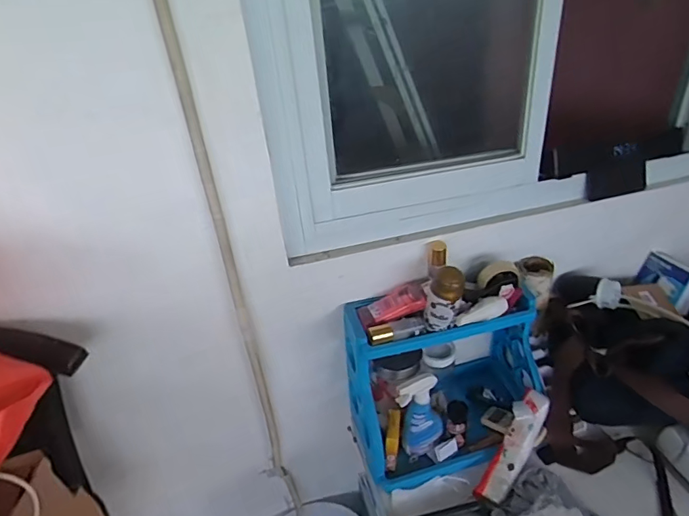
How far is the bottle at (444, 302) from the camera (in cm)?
91.5
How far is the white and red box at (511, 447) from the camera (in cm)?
98.3
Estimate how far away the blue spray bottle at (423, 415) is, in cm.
98.0
